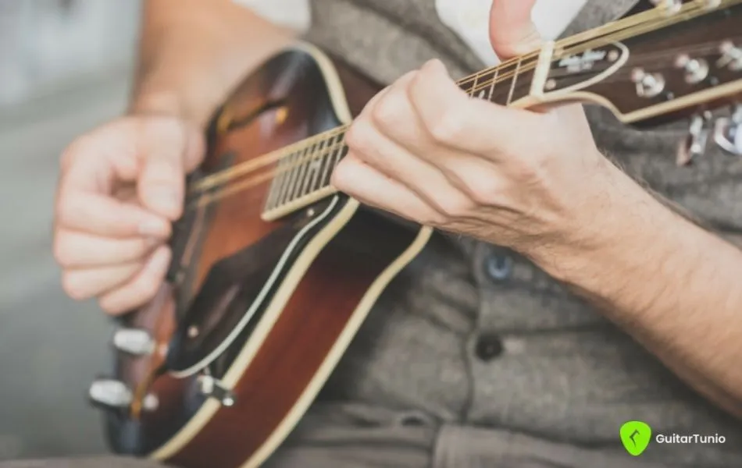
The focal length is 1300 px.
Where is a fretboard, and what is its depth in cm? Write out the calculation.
Position in the image: (331, 145)
Edges: (268, 194), (533, 63)
Size in the image = sqrt((533 - 268)**2 + (194 - 63)**2) = 296 px
Physical size ~ 20.0 cm
Depth = focal length * physical size / size in the image = 1300 * 20.0 / 296 = 87.8 cm
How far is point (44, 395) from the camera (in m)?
1.29
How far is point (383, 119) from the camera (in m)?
0.72
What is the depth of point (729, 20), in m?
0.67
